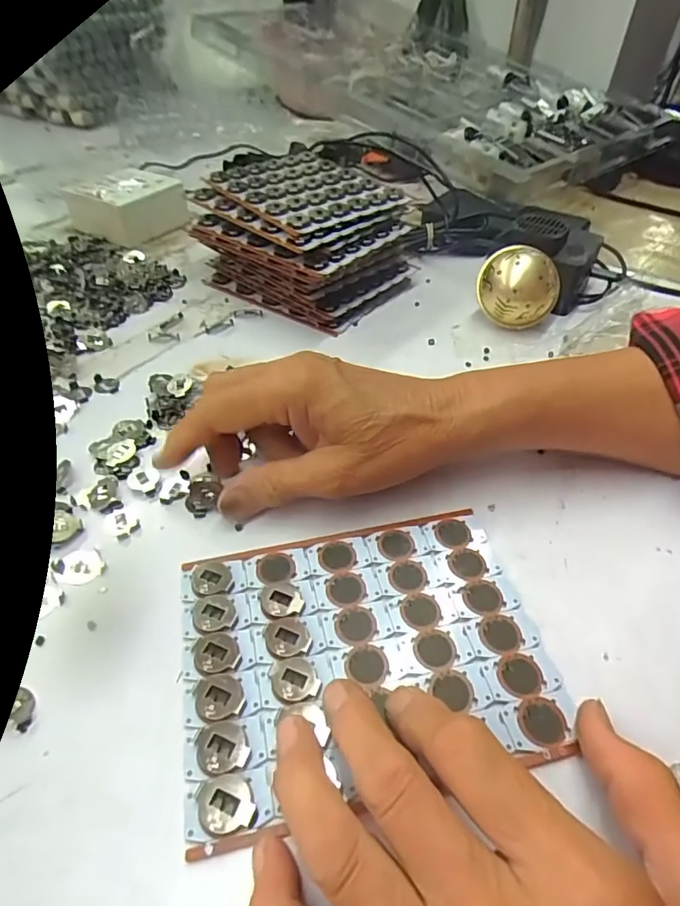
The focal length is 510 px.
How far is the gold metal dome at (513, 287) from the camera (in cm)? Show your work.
Opposite edges: (517, 244), (517, 330)
Actual span: about 6.6 cm
Span in pixels = 330 - 244 = 86 px
Distance = focal length * actual span / span in pixels = 510 * 6.6 / 86 = 39.1 cm
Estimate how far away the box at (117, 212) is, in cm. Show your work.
Opposite edges: (67, 208), (188, 208)
Actual span: about 12.3 cm
Span in pixels = 188 - 67 = 121 px
Distance = focal length * actual span / span in pixels = 510 * 12.3 / 121 = 51.8 cm
